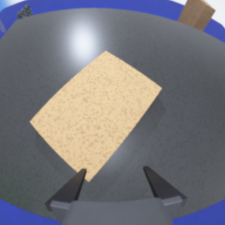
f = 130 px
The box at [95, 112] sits 22.7 cm from the camera.
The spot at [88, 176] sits 18.9 cm from the camera.
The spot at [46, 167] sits 21.2 cm from the camera.
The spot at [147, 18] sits 41.0 cm from the camera.
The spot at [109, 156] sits 20.3 cm from the camera.
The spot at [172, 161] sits 23.3 cm from the camera.
